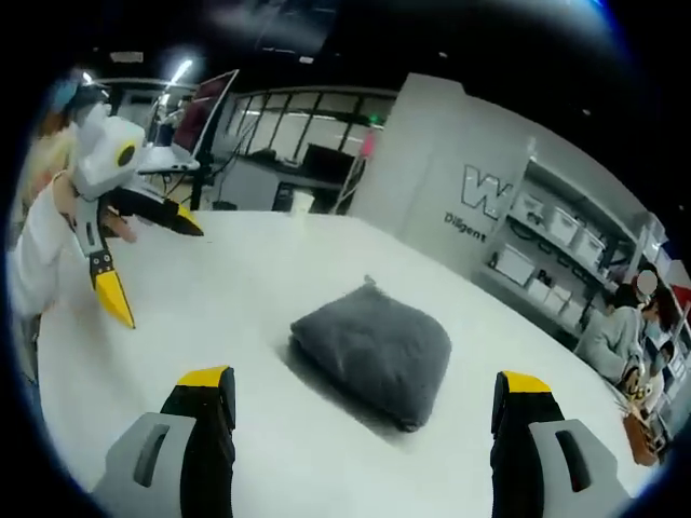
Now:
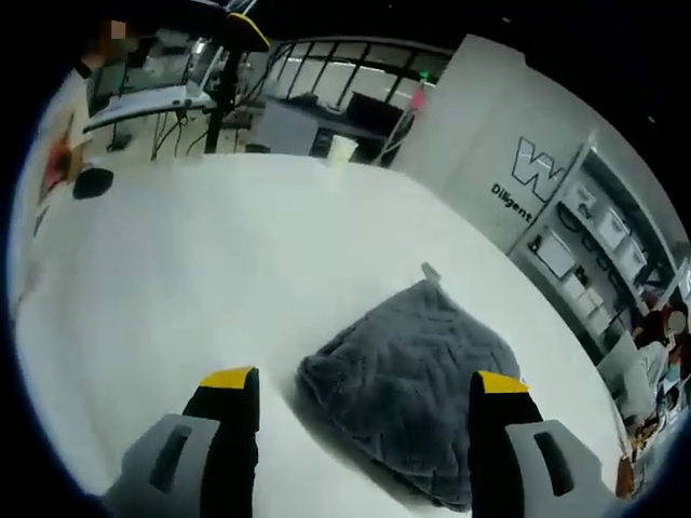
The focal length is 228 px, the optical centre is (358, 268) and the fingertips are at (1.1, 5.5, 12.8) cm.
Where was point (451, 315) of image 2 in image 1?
[386, 304]
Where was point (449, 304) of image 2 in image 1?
[383, 297]
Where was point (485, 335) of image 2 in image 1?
[411, 312]
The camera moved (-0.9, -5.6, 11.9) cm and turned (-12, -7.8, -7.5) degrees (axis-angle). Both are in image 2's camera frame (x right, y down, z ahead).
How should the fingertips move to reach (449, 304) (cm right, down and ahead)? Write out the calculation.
Match in image 1: (383, 297)
Lens distortion: too large to triangulate
Estimated depth ≈ 22.0 cm
Right of the camera ≈ 9.4 cm
Down from the camera ≈ 3.7 cm
Offset = (right, down, depth) - fingertips = (9.4, 3.7, 22.0) - (1.1, 5.5, 12.8) = (8.3, -1.8, 9.2) cm
Between the fingers? no
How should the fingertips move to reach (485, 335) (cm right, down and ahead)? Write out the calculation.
Match in image 1: (411, 312)
Lens distortion: too large to triangulate
Estimated depth ≈ 19.4 cm
Right of the camera ≈ 12.5 cm
Down from the camera ≈ 6.6 cm
Offset = (right, down, depth) - fingertips = (12.5, 6.6, 19.4) - (1.1, 5.5, 12.8) = (11.4, 1.1, 6.6) cm
Between the fingers? no
